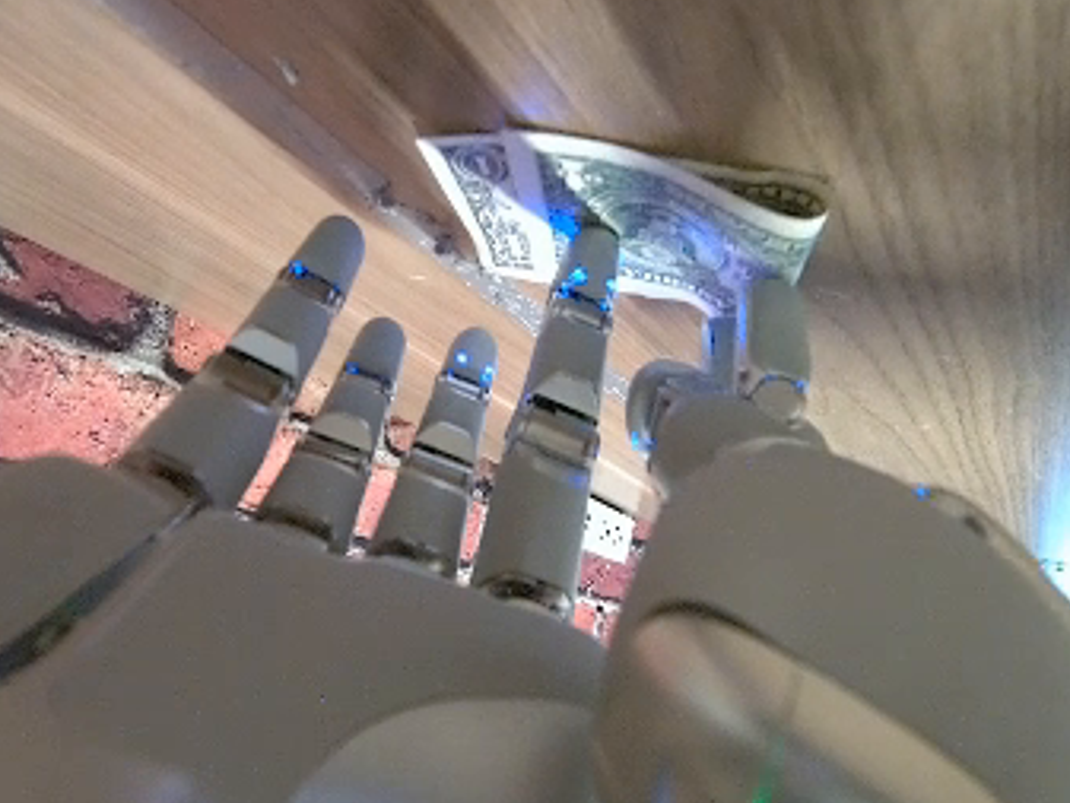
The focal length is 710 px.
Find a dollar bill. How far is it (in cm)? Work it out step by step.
Position in the image: (715, 223)
Edge pixels: (447, 192), (807, 252)
Span in the image = √((807 - 447)² + (252 - 192)²) = 365 px
Physical span ≈ 8.0 cm
Depth = focal length · physical span / span in the image = 710 · 8.0 / 365 = 15.6 cm
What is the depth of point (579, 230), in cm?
15.8
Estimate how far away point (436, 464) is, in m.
0.15
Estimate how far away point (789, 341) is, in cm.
13.1
